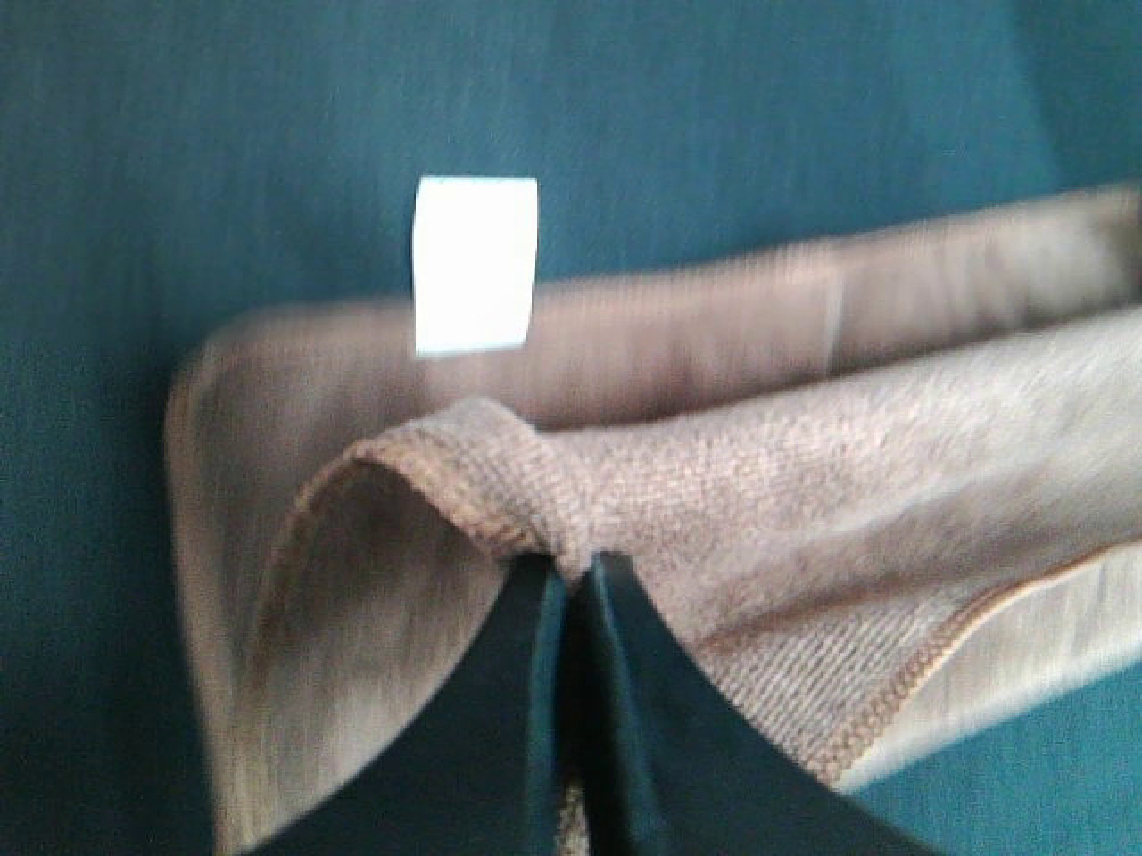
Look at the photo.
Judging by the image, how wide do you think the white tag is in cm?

Approximately 3.0cm

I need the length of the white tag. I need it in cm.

Approximately 4.3cm

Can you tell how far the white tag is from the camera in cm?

Approximately 20.9cm

